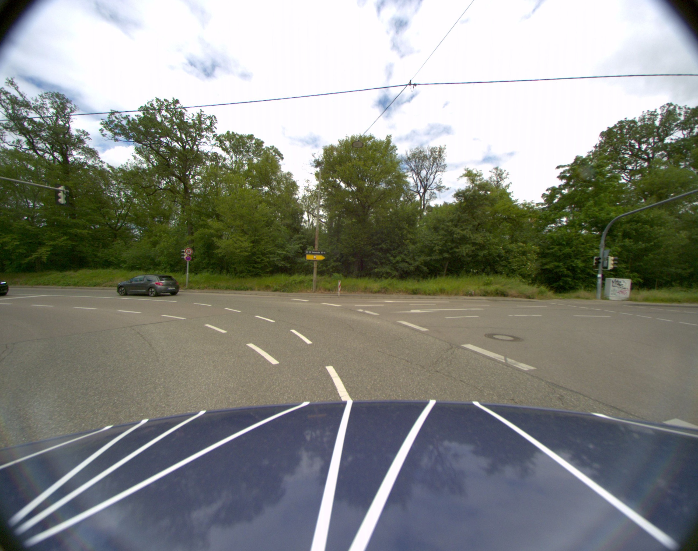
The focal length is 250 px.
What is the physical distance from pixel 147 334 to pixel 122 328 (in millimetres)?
1517

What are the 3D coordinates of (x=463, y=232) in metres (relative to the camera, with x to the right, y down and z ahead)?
(9.32, -3.78, 20.16)

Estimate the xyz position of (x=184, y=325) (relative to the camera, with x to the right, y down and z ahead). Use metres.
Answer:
(-5.56, 1.57, 8.19)

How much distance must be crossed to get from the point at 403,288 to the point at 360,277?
6.20m

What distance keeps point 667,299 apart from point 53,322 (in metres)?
32.4

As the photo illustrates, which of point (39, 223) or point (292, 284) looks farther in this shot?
point (39, 223)

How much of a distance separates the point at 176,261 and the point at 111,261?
30.3 ft

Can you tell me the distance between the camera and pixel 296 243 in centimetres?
2395

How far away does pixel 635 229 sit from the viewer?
763 inches

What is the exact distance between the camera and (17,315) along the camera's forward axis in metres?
10.1

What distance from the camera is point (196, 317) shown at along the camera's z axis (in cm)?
968

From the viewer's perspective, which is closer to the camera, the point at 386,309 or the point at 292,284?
the point at 386,309

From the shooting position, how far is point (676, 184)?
20.9 metres

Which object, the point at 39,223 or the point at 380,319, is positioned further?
the point at 39,223

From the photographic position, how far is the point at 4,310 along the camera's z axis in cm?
1146

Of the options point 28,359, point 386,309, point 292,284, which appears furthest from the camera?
point 292,284

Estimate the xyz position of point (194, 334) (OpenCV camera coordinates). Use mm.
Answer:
(-4466, 1598, 7023)

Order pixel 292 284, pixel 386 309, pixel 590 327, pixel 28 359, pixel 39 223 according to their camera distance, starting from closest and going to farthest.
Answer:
1. pixel 28 359
2. pixel 590 327
3. pixel 386 309
4. pixel 292 284
5. pixel 39 223

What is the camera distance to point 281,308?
39.4ft

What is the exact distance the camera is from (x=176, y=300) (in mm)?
15018

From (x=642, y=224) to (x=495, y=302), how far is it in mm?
15256

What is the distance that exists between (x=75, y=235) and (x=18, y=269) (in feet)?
31.8

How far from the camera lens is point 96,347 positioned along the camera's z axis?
5.83 meters
